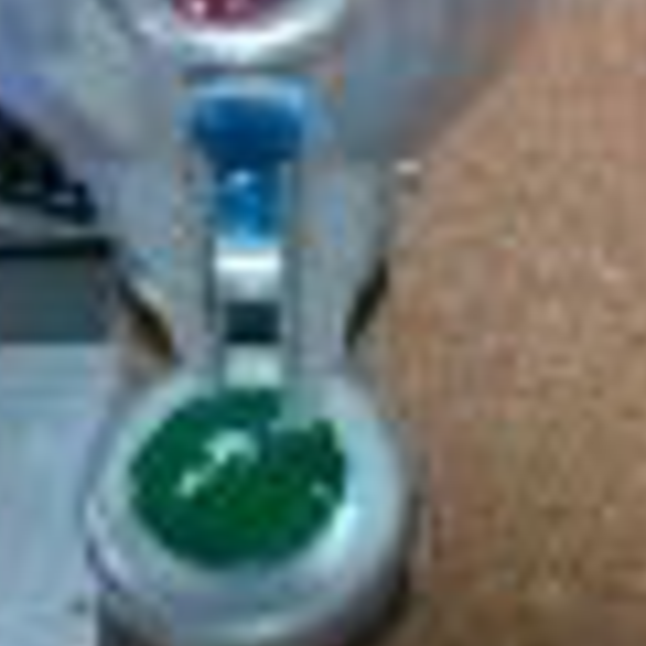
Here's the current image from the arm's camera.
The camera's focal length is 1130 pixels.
* **camera-to-spot at (532, 382) distance:** 0.278 meters
* **the spot at (576, 145) distance to camera:** 0.320 meters
* **camera-to-spot at (59, 608) distance:** 0.702 meters
* **distance from camera to the spot at (253, 306):** 0.256 meters
* **the spot at (608, 565) distance from lens:** 0.252 meters
